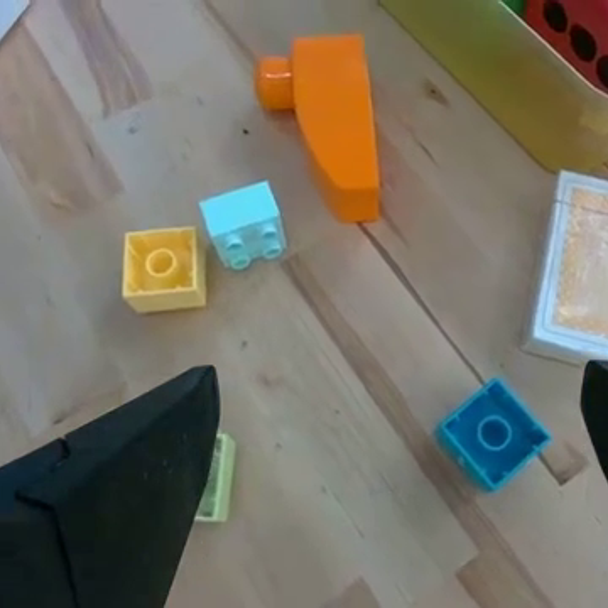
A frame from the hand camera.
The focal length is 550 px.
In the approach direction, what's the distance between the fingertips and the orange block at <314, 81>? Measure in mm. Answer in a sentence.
Depth-wise, along the approach, the orange block at <314, 81> lies in front of the fingers by 193 mm.

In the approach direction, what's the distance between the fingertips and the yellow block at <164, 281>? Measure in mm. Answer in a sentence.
Depth-wise, along the approach, the yellow block at <164, 281> lies in front of the fingers by 131 mm.

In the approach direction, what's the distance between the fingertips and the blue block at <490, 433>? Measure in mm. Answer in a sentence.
Depth-wise, along the approach, the blue block at <490, 433> lies in front of the fingers by 90 mm.

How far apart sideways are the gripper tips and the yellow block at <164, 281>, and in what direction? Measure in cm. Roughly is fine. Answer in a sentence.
The lateral shift required before the jaws line up with the yellow block at <164, 281> is 10 cm to the left.

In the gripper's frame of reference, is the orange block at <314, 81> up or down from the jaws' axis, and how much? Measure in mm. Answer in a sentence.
The gripper's vertical error to the orange block at <314, 81>, expressed in its own frame, is 61 mm up.

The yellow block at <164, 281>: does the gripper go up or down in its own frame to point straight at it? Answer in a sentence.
In the gripper's frame, the vertical direction toward the yellow block at <164, 281> is down.

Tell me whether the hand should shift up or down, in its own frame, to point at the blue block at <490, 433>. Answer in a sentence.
For pointing at the blue block at <490, 433>, the required vertical shift in the tool frame is down.

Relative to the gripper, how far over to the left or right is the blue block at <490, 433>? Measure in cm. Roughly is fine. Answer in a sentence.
Compared with the fingertips, the blue block at <490, 433> sits off to the side by 4 cm to the right.

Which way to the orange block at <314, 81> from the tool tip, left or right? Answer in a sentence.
To line up with the orange block at <314, 81>, the gripper must shift left.

